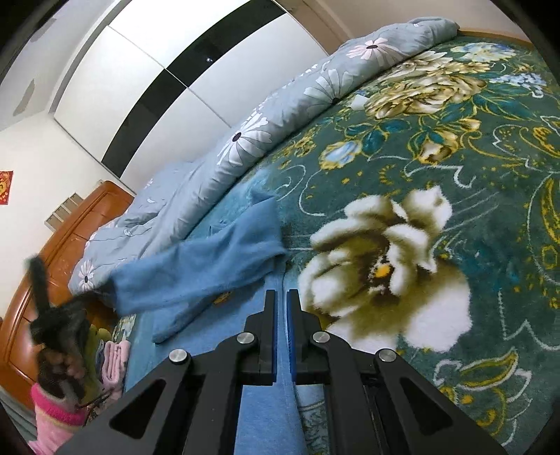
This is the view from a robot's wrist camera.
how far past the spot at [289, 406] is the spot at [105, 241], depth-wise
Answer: 25.6 inches
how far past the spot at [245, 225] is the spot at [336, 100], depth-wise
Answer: 7.0 inches
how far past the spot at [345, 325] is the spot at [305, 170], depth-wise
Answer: 7.4 inches
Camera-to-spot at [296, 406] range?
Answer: 4.8 inches
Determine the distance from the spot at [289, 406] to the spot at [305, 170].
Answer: 12.4 inches
